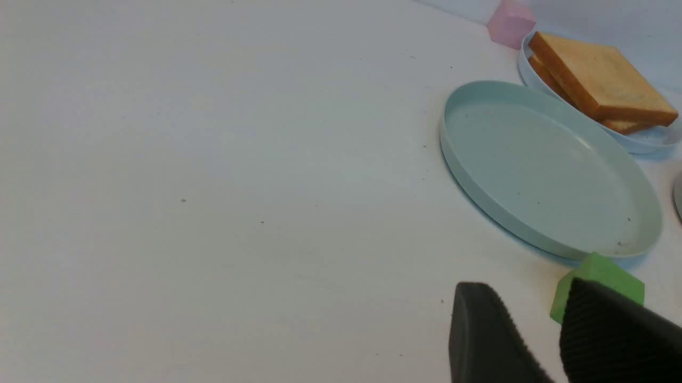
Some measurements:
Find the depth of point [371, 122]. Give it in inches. 14.0 in.
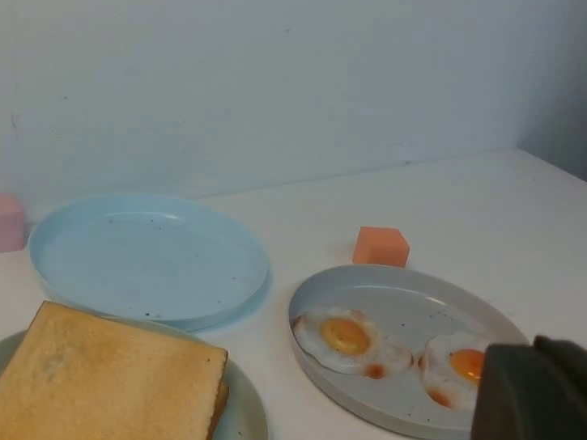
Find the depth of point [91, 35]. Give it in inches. 22.0 in.
